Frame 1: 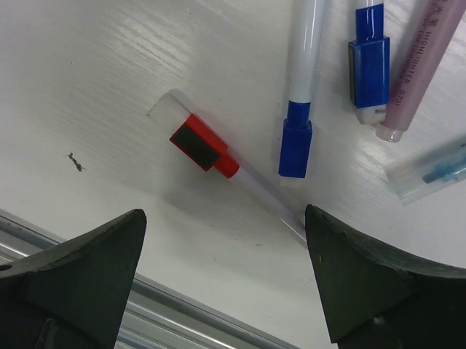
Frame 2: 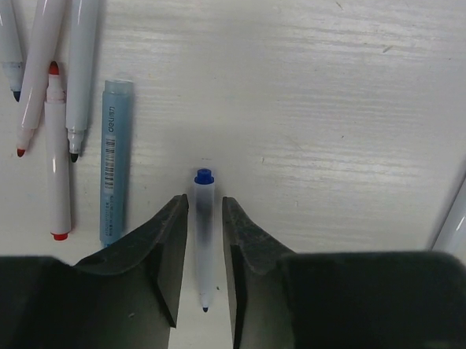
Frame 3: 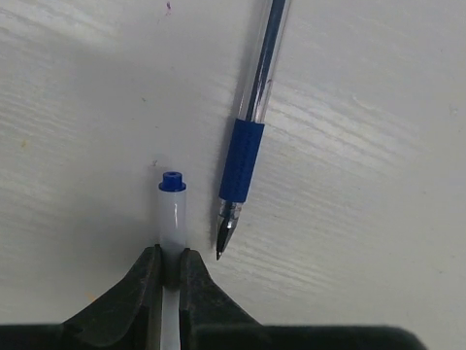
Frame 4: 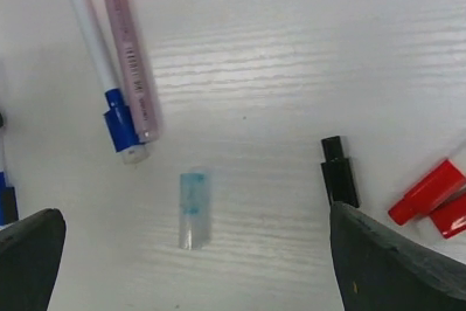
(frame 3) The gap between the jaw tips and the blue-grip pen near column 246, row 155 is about 4.8 cm.
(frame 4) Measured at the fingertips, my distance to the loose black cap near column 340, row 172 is 8.3 cm.
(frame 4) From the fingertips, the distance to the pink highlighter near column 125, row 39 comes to 12.8 cm.
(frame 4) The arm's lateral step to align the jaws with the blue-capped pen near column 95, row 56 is 5.7 cm to the left.
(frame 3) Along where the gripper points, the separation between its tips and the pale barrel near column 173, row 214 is 0.7 cm.
